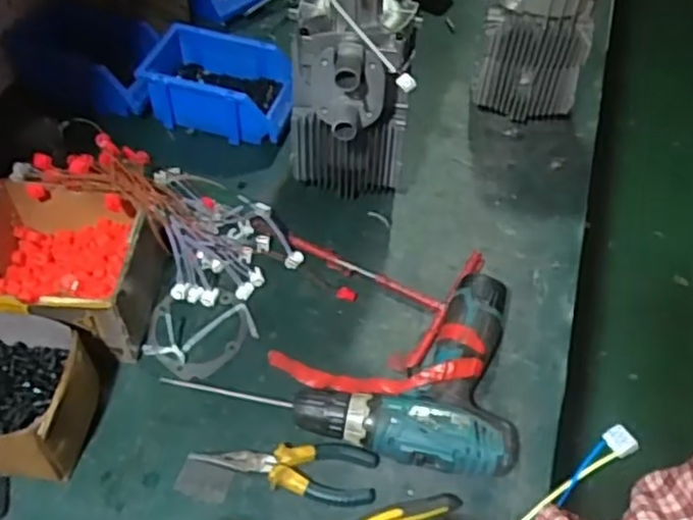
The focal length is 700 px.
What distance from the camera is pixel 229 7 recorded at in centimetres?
102.0

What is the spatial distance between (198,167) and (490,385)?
46.6 centimetres

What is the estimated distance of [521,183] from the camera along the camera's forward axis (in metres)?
0.85

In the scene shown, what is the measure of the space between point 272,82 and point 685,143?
1.62 m

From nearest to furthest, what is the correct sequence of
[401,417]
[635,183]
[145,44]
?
[401,417], [145,44], [635,183]

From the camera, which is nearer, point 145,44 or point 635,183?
point 145,44

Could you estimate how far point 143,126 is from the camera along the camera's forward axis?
2.930 ft

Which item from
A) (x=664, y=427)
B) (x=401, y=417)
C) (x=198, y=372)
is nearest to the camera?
(x=401, y=417)

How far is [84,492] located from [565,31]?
701mm

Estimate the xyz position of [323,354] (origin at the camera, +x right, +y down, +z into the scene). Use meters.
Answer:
(-0.023, 0.094, 0.691)

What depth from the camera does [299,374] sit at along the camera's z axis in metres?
0.67

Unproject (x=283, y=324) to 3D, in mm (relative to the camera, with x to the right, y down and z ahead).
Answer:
(-64, 66, 706)

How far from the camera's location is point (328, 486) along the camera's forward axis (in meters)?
0.60

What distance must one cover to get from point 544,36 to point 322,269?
1.263 feet

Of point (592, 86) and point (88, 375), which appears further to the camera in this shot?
point (592, 86)

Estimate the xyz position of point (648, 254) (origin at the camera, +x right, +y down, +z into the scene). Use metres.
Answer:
(0.758, -0.014, 1.748)

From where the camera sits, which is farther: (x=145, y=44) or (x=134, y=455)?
(x=145, y=44)

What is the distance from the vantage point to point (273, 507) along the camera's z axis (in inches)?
23.18

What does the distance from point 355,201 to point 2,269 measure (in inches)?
14.86

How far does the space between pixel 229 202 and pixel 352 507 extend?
37.0 cm

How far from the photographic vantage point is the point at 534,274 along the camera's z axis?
0.76 m

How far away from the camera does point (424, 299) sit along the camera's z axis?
2.390 feet

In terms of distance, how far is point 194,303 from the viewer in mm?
710
